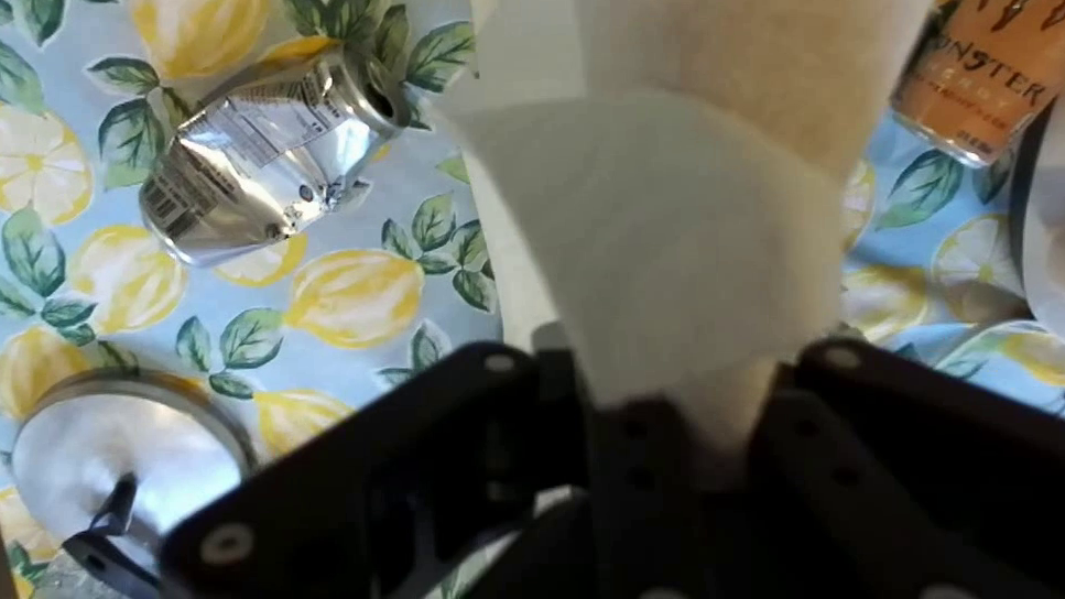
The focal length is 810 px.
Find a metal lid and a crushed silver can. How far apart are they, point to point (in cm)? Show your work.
Metal lid: at (122, 455), depth ≈ 52.7 cm
Crushed silver can: at (267, 158), depth ≈ 42.6 cm
Difference in the image plane ≈ 22.3 cm
Depth difference = 52.7 - 42.6 = 10.1 cm
Total distance = √(difference in the image plane² + depth difference²) = √(22.3² + 10.1²) = 24.5 cm
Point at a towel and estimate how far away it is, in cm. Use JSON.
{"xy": [645, 225], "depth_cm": 13.3}
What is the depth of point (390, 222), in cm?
48.2
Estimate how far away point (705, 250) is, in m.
0.129
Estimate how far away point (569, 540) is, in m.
0.088
